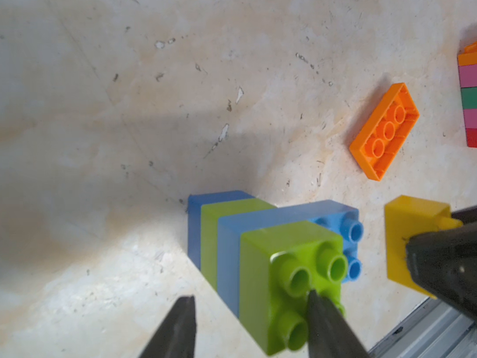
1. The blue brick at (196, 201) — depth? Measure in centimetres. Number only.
14.2
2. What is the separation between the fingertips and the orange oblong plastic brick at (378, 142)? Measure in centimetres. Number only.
15.6
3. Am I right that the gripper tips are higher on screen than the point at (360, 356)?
yes
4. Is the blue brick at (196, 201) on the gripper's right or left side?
left
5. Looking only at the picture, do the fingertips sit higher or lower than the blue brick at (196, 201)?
lower
